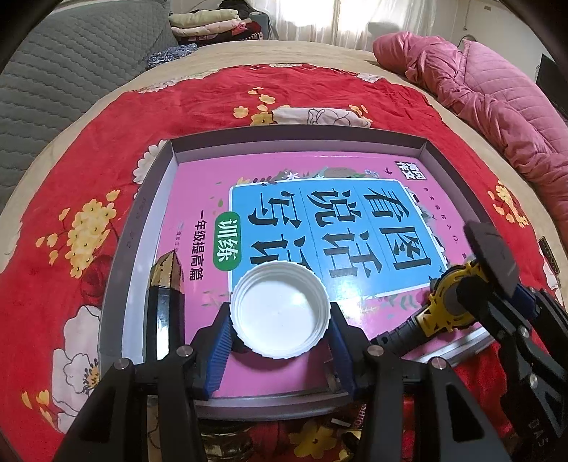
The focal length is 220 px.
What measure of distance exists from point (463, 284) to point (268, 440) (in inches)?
5.70

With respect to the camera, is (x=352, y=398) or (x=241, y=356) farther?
(x=241, y=356)

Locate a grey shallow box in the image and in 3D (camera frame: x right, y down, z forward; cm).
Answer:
[139, 229], at (-10.7, -0.3, 13.9)

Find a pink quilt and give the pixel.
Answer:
(501, 95)

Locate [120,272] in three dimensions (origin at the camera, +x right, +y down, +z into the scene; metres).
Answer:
(-0.104, 0.024, 0.111)

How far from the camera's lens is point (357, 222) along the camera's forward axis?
0.550 ft

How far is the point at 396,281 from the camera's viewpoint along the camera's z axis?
138 millimetres

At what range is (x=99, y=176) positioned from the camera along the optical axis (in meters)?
0.199

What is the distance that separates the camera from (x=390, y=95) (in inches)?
15.29

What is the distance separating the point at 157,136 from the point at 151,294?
0.751ft

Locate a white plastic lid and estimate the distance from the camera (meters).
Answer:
(280, 312), 0.110 meters

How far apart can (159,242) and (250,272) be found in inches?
3.52

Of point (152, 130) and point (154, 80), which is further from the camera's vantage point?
point (154, 80)

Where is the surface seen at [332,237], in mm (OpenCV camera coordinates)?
(35, 5, 158)

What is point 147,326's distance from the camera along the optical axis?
0.094 m

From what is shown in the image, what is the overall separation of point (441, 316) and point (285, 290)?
0.343ft

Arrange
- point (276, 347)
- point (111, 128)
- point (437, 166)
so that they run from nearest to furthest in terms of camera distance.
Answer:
point (276, 347) → point (437, 166) → point (111, 128)

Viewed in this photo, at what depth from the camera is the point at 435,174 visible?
0.214 metres

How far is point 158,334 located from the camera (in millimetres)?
92

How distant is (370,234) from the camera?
6.35 inches

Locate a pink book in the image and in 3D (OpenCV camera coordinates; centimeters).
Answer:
(197, 186), at (-7.9, -4.2, 19.0)
